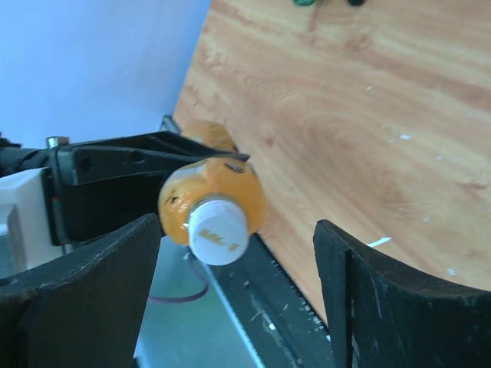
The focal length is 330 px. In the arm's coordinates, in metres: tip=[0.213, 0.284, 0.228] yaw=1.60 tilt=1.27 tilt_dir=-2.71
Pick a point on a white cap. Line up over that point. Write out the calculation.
White cap: at (217, 218)
Where the gripper would land: (443, 232)
Offset right in the image: about -0.013 m
Offset up in the image: about 0.001 m
Image right, in the arm's axes = (cos(yaw), sin(yaw)) = (cos(1.60), sin(1.60)) = (-0.029, 1.000)
Image up, in the arm's axes = (-sin(yaw), cos(yaw)) = (-1.000, -0.029)
Move = offset right * image right + offset up * image up = -0.013 * (-0.029, 1.000) + 0.001 * (-1.000, -0.029) = (-0.001, -0.013) m
New position = tip + move = (0.213, 0.284) + (-0.001, -0.013) = (0.212, 0.271) m
Distance to move = sqrt((-0.001)^2 + (-0.013)^2) = 0.013 m
Lined up before the move (within 0.02 m)? 0.013 < 0.02, so yes
